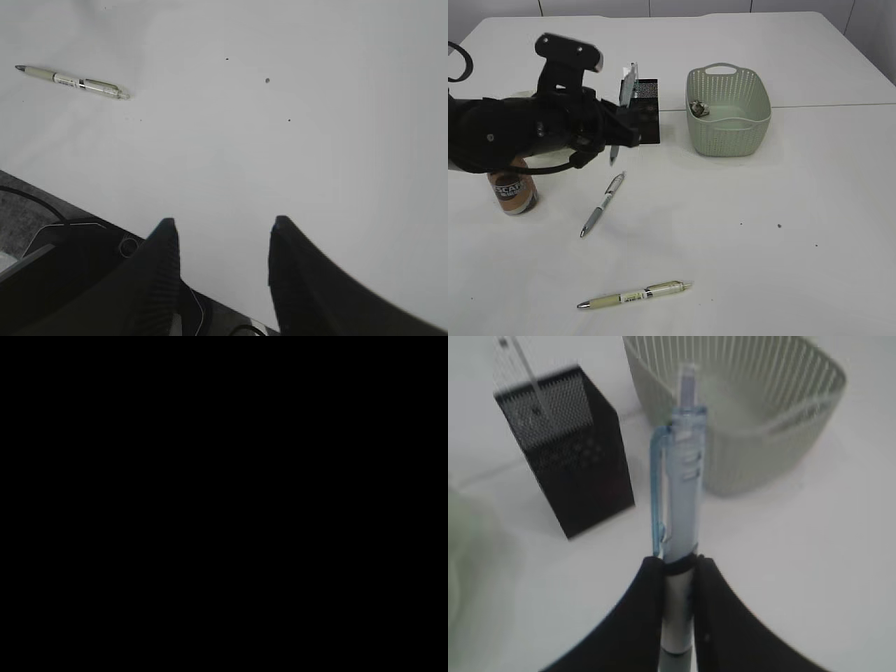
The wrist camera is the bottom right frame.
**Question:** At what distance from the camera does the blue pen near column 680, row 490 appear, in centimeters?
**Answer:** around 9.7 cm

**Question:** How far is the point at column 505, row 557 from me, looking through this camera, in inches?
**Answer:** around 12.1 in

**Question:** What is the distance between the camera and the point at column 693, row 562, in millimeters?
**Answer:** around 107 mm

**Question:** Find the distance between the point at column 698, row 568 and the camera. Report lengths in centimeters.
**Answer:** around 10.8 cm

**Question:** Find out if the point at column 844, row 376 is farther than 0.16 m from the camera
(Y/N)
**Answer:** Y

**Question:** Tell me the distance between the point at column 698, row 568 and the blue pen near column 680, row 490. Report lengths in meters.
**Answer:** around 0.028 m

